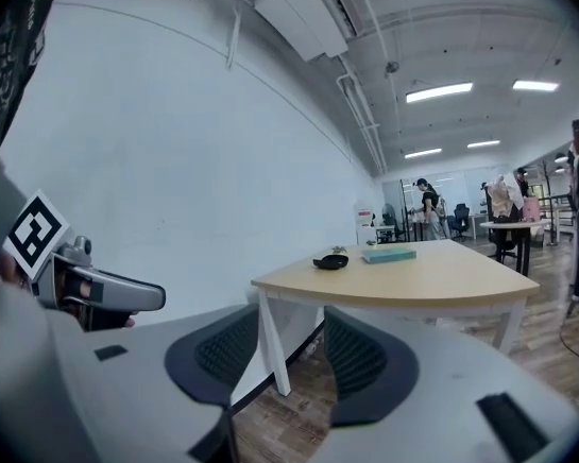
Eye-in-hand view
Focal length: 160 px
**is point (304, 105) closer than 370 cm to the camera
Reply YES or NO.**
YES.

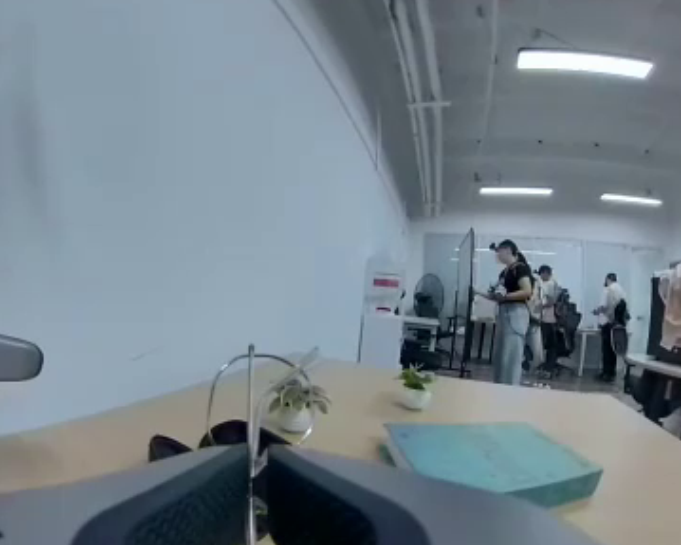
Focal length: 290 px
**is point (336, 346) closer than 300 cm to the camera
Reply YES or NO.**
YES.

